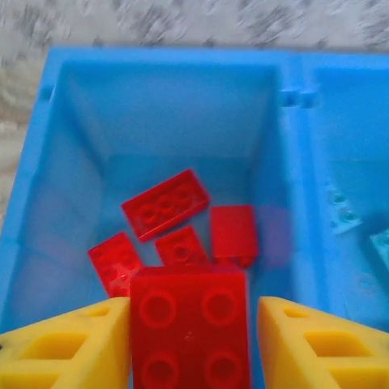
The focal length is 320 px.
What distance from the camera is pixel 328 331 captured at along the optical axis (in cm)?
6.9

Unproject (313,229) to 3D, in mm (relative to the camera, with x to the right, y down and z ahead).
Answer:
(57, 17, 152)

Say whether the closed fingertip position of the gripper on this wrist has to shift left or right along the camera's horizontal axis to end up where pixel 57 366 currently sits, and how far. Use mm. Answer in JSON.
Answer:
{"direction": "left", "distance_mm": 25}

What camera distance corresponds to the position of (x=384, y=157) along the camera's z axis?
0.915ft

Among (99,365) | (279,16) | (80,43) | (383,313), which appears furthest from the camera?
(80,43)

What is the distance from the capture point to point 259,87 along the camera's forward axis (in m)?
0.206

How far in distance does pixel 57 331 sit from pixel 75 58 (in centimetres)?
17.3

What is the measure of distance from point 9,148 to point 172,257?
0.634 ft

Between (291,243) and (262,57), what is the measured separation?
11.4cm

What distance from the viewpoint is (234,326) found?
0.080m

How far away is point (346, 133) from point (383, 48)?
0.520ft

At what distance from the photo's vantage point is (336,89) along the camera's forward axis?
206 mm

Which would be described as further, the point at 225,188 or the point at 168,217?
the point at 225,188

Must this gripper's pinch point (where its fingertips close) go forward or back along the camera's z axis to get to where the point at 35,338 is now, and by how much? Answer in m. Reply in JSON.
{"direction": "back", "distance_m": 0.027}

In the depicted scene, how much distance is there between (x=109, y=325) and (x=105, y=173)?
22.0 cm

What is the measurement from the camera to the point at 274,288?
17.9 centimetres

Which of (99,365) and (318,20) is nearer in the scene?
(99,365)

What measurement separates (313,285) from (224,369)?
7.7 cm

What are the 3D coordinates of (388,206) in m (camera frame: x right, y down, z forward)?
(0.167, 0.010, 0.273)

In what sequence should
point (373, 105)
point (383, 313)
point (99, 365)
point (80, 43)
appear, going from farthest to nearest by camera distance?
point (80, 43) > point (383, 313) > point (373, 105) > point (99, 365)

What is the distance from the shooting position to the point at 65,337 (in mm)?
70

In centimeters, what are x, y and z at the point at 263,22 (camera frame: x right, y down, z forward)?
(6.7, -16.7, 30.6)

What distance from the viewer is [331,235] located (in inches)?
5.96

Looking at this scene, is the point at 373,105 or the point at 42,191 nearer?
the point at 42,191

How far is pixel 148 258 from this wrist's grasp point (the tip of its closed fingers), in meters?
0.165

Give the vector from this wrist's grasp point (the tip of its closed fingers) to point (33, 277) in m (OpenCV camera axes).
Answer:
(-0.084, 0.008, 0.071)

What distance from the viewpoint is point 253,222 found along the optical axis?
234mm
